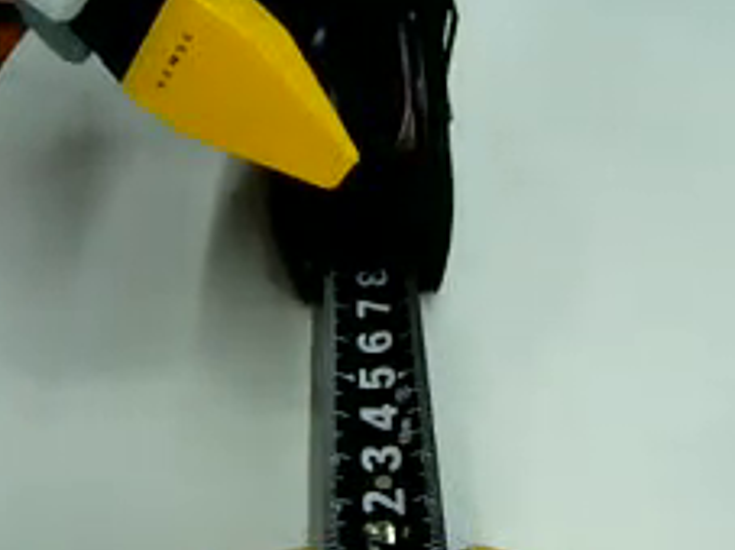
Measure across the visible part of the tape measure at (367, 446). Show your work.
True size ≈ 2.1 cm
Endpoints: (325, 447), (432, 445)
Size in pixels = √((432 - 325)² + (447 - 445)²) = 107 px
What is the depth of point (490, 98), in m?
0.24
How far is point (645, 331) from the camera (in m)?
0.17
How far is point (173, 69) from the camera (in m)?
0.14
